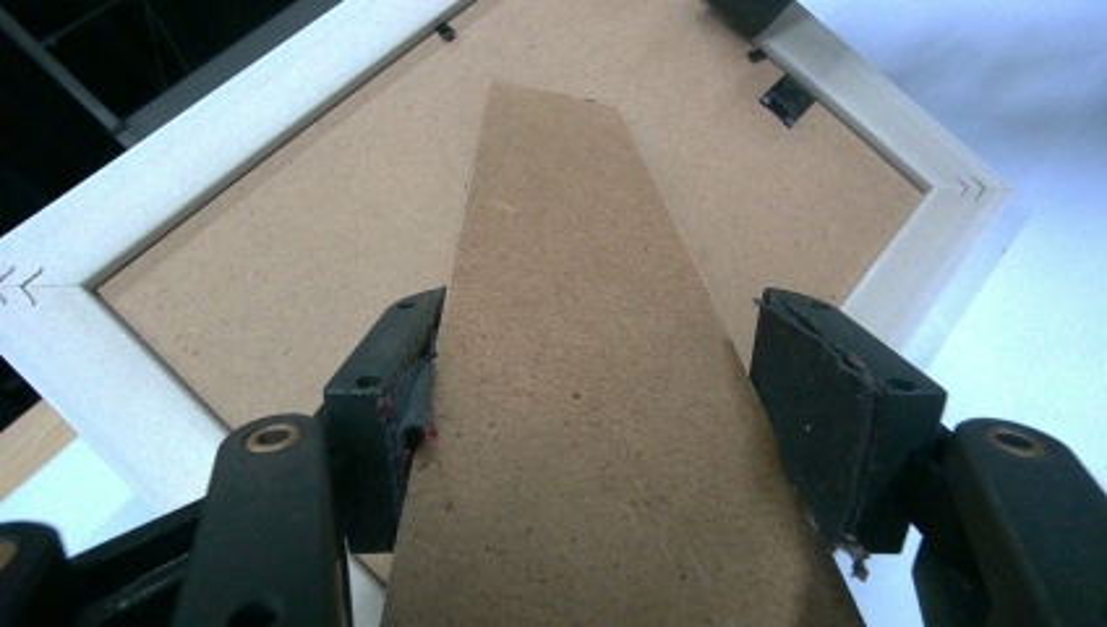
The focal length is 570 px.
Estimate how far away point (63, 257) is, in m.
0.13
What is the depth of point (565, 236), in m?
0.12
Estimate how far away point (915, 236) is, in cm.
18.9
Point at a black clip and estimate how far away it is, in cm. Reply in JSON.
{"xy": [787, 100], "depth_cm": 19.4}
